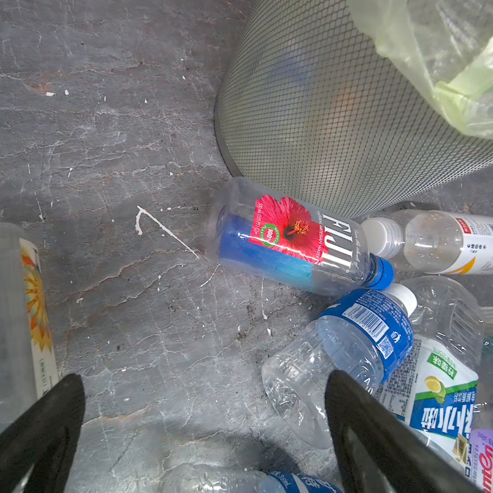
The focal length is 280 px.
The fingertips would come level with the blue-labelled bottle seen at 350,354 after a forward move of 80 millimetres.
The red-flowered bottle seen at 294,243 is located 137 millimetres from the end effector's fingertips.
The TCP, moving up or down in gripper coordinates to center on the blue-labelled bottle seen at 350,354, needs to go 74 millimetres down.
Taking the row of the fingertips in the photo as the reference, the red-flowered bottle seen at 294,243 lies above it.
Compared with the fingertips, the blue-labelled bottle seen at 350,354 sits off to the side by 105 millimetres to the right.
